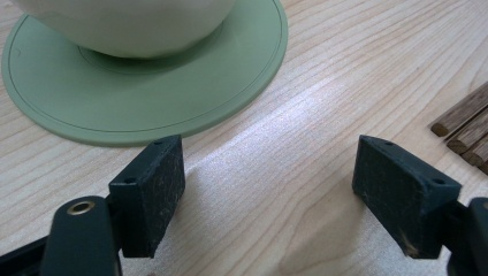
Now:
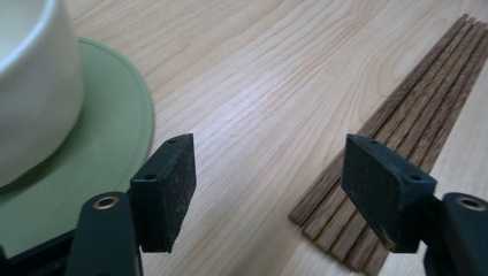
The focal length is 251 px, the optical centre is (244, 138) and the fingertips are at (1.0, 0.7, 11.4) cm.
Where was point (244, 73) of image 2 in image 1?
[374, 2]
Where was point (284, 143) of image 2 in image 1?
[422, 65]
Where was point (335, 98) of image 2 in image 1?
[480, 32]
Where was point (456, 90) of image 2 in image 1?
out of view
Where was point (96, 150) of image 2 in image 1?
[237, 44]
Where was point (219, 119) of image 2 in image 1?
[350, 38]
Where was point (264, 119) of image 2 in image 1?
[397, 43]
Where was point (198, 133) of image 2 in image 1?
[330, 47]
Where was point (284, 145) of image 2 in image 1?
[422, 67]
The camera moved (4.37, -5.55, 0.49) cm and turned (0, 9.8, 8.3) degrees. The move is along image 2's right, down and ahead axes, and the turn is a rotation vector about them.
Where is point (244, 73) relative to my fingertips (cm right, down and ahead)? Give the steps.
Same point in image 1: (374, 2)
Lens distortion: small
Without the rotation = (374, 2) rotated by (0, -9.8, -8.3) degrees = (305, -3)
Shift in y = -3 - 73 = -76 px
Pixels from centre = -3 - 138 = -141 px
Depth = (focal length * move down - pixels from centre * move ahead) / shift = (251 * (-5.55) - (-141) * 0.49) / (-76) = (-1393.05 - (-69.09)) / (-76) = -1323.96 / (-76) = 17.4 cm
Right of the camera = (x - centre x) * depth / focal length = (244 - 244) * 17.4 / 251 = 0.0 cm
Down from the camera = (y - centre y) * depth / focal length = (73 - 138) * 17.4 / 251 = -4.5 cm
From the fingertips = (right, down, depth) - fingertips = (0.0, -4.5, 17.4) - (1.0, 0.7, 11.4) = (-1.0, -5.2, 6.0) cm
Between the fingers? no
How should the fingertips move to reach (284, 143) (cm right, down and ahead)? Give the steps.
Same point in image 1: (422, 65)
Lens distortion: small
Without the rotation = (422, 65) rotated by (0, -9.8, -8.3) degrees = (353, 52)
Shift in y = 52 - 143 = -91 px
Pixels from centre = 52 - 138 = -86 px
Depth = (focal length * move down - pixels from centre * move ahead) / shift = (251 * (-5.55) - (-86) * 0.49) / (-91) = (-1393.05 - (-42.14)) / (-91) = -1350.91 / (-91) = 14.8 cm
Right of the camera = (x - centre x) * depth / focal length = (284 - 244) * 14.8 / 251 = 2.4 cm
Down from the camera = (y - centre y) * depth / focal length = (143 - 138) * 14.8 / 251 = 0.3 cm
From the fingertips = (right, down, depth) - fingertips = (2.4, 0.3, 14.8) - (1.0, 0.7, 11.4) = (1.4, -0.4, 3.4) cm
Between the fingers? no
